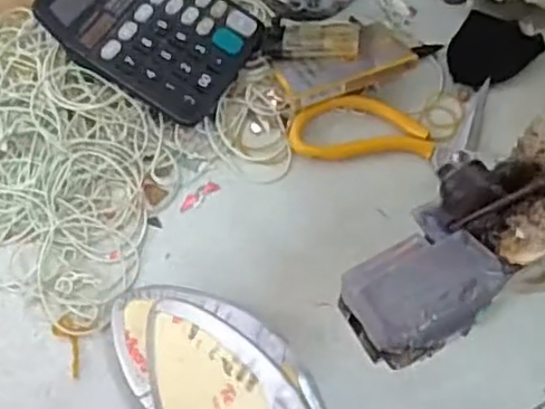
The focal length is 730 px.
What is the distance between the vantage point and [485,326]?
481mm

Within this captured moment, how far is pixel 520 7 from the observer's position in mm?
581

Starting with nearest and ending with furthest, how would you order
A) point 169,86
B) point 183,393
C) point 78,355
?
point 183,393, point 78,355, point 169,86

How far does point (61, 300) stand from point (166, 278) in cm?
7.1

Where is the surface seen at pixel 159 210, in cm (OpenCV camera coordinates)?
(-8.1, 0.4, 51.3)

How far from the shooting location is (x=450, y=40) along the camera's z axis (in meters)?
0.577

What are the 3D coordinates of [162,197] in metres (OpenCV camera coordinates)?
(-0.079, -0.005, 0.517)

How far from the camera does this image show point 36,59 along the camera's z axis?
1.746 ft

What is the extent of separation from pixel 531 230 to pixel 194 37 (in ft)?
1.025

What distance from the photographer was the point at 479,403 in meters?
0.464

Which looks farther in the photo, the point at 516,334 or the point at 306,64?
the point at 306,64

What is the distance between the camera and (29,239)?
0.500 metres

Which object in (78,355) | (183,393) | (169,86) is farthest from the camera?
(169,86)

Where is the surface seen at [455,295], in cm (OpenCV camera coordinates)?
(7.5, 3.7, 30.4)

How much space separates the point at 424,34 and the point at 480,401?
0.927 ft

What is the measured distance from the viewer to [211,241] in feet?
1.668

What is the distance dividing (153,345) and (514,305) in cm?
23.9

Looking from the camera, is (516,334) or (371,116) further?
(371,116)

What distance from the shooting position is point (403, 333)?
29.9 centimetres

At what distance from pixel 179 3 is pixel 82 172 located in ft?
0.488

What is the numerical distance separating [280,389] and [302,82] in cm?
26.2

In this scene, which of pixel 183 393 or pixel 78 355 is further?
pixel 78 355

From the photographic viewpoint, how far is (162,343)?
0.404m
